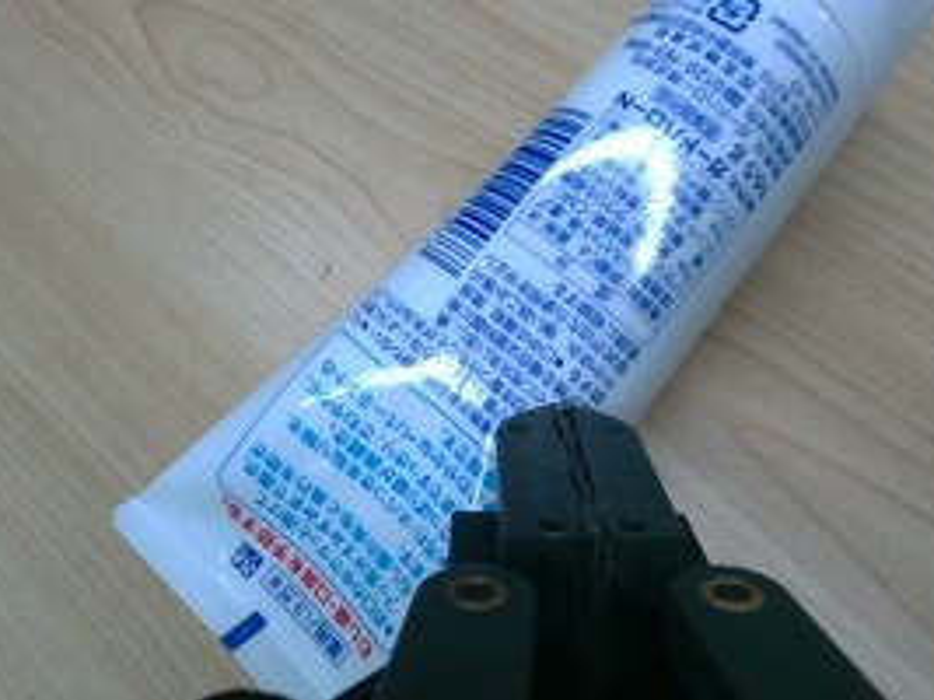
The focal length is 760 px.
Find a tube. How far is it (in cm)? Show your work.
Pixel: (543, 299)
Edges: (465, 203), (650, 398)
Span in the image = √((650 − 465)² + (398 − 203)²) = 269 px
Real span ≈ 4.1 cm
Depth = focal length × real span / span in the image = 760 × 4.1 / 269 = 11.6 cm
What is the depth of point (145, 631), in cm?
12.6
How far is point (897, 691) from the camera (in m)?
0.11
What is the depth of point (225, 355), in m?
0.14
